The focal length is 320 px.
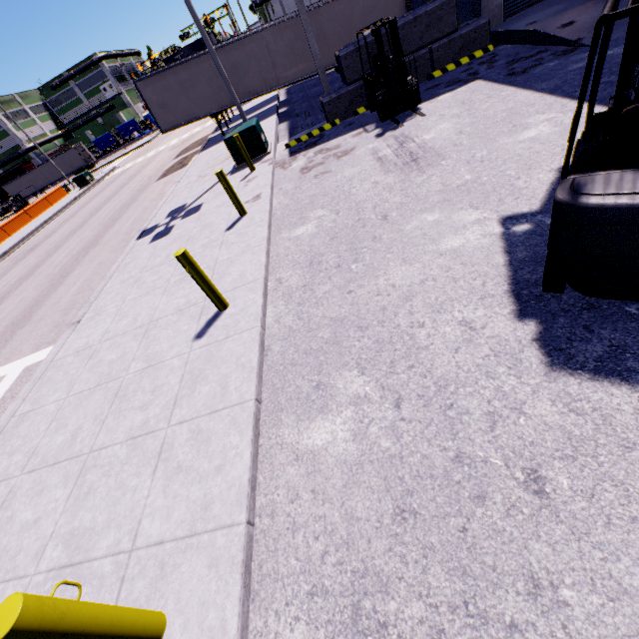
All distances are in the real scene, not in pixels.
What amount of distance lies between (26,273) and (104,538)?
57.7ft

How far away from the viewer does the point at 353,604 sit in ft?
7.52

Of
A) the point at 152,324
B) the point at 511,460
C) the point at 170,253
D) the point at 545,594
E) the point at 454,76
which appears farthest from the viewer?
the point at 454,76

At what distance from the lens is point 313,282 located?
5.31m

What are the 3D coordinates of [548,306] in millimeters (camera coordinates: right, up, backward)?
(2397, 141, -3342)

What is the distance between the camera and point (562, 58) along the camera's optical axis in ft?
25.9

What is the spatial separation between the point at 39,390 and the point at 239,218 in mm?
5653

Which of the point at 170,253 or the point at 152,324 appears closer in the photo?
the point at 152,324

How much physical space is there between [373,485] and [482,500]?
849 mm

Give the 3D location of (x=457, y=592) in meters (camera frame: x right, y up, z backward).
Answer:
(0.92, -1.82, -2.13)

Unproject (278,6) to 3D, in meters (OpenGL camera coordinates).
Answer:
(-7.96, 60.16, -61.41)

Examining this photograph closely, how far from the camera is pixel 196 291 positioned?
642 cm

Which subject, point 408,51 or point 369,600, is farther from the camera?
point 408,51

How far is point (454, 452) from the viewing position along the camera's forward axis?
2721mm

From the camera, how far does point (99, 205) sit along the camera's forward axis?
71.6 ft

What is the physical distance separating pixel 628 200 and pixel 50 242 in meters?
25.0

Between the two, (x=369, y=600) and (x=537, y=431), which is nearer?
(x=369, y=600)

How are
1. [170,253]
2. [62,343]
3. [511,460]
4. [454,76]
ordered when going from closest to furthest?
1. [511,460]
2. [62,343]
3. [170,253]
4. [454,76]

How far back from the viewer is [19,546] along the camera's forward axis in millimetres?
3633

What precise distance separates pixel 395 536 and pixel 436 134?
8285mm

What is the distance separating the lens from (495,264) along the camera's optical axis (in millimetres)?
4031

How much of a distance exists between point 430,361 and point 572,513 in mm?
1606

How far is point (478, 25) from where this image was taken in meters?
10.6
